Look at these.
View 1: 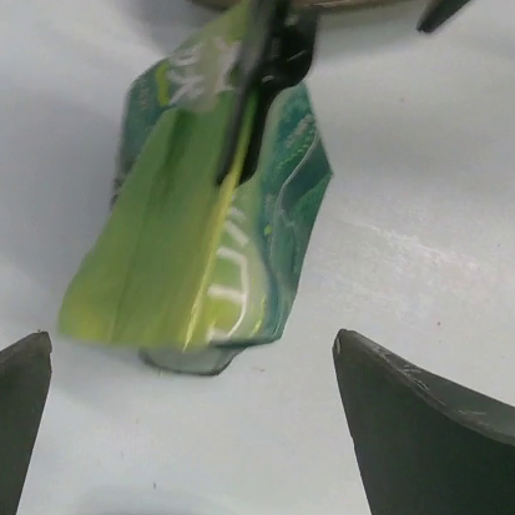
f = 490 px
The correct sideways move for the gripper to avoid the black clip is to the left.
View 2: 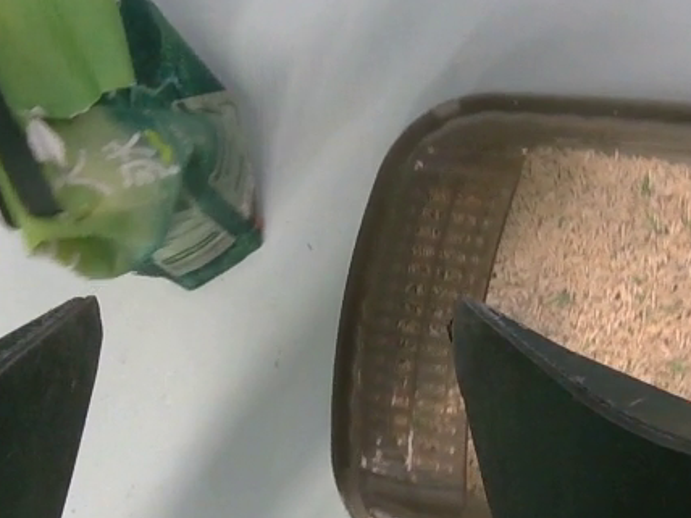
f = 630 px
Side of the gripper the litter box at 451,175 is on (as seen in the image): right
